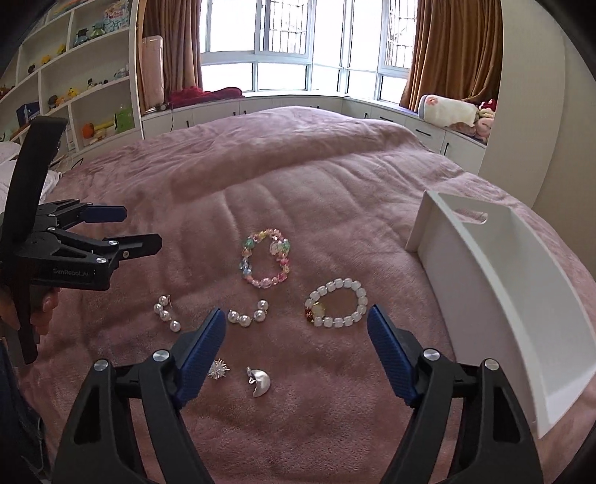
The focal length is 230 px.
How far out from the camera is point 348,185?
15.55 inches

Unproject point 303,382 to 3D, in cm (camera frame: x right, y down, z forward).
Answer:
(0.5, 12.1, 17.9)

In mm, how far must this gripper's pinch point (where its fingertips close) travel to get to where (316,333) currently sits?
99

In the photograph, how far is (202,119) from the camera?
1296mm

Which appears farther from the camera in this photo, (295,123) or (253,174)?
(295,123)

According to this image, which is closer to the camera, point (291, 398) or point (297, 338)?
point (291, 398)

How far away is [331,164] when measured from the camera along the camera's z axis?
44.8 centimetres

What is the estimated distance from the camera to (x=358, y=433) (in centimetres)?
14.0

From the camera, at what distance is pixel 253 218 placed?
313 millimetres

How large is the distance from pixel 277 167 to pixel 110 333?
0.405 m

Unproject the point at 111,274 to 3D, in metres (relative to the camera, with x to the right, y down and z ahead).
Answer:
(-0.113, 0.016, 0.103)

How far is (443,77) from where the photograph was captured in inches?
51.68

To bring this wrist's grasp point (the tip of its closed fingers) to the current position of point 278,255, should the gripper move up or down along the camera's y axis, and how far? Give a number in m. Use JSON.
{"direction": "up", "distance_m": 0.026}

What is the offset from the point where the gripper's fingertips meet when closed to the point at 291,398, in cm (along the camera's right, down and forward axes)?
(-0.7, 9.5, 3.9)

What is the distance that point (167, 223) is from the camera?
0.974ft

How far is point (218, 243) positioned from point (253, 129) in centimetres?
64.7

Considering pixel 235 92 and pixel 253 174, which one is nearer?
pixel 253 174

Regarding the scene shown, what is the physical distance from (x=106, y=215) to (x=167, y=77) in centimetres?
179.0

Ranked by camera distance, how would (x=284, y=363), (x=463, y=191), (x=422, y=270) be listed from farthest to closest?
1. (x=463, y=191)
2. (x=422, y=270)
3. (x=284, y=363)

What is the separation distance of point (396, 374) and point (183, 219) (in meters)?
0.324

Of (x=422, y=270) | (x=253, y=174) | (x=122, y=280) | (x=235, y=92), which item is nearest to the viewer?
(x=122, y=280)

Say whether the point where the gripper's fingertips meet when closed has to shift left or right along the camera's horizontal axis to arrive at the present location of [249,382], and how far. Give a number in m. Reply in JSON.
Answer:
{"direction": "left", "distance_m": 0.045}

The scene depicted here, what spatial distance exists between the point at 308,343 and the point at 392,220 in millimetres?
239

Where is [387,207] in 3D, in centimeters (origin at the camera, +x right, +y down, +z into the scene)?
(15.6, -6.9, 37.4)

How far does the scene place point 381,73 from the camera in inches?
74.66

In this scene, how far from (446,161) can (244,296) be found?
0.785 meters

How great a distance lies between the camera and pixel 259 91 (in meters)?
1.945
